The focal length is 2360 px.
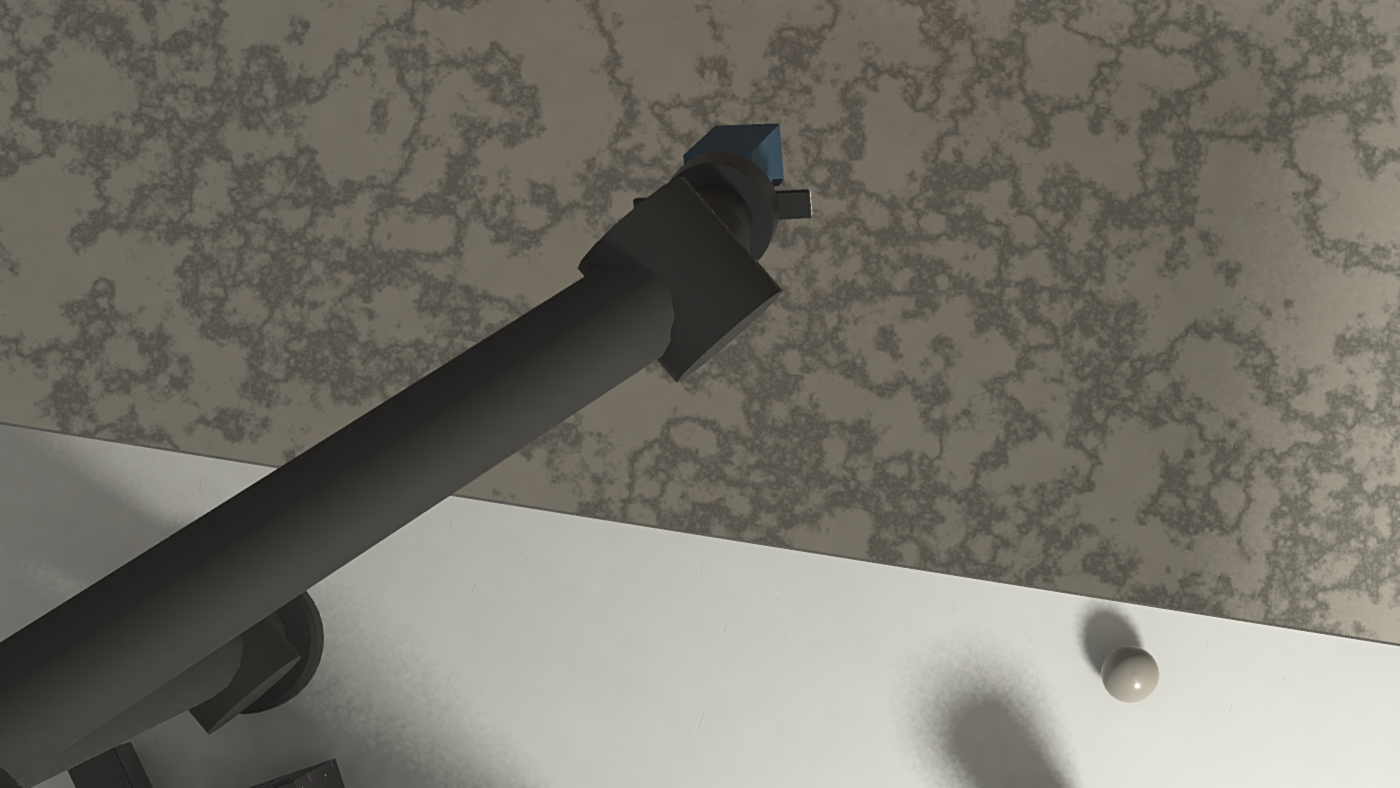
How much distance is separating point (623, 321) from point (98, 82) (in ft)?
4.480

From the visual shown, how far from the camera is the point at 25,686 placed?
109.2 centimetres

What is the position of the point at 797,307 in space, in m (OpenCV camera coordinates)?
(0.101, -0.089, 2.437)

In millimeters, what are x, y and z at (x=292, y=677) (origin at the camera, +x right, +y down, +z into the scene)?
(-281, 195, 1629)

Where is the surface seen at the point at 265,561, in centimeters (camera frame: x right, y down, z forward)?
(-21.1, 8.1, 115.0)

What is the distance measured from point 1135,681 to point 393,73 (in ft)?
3.814

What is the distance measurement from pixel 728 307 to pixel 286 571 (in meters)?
0.278

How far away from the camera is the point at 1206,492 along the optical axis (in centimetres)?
242.3

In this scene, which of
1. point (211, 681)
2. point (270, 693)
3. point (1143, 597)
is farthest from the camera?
point (1143, 597)

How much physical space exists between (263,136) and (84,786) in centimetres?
99.6

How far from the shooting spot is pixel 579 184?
2446 mm

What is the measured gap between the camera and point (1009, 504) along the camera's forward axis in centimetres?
242.2

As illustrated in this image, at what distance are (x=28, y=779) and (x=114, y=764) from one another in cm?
44.6

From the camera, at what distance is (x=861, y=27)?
2.457 metres

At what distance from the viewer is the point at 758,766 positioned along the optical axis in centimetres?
165.9

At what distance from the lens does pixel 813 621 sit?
166.6 centimetres

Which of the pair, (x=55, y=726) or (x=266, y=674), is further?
(x=266, y=674)

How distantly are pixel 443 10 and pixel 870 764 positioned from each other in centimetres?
110.6

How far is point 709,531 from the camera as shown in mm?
2421

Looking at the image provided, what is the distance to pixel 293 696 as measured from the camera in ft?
5.405

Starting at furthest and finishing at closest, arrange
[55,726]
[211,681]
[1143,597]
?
1. [1143,597]
2. [211,681]
3. [55,726]

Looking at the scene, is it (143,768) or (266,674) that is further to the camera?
(143,768)
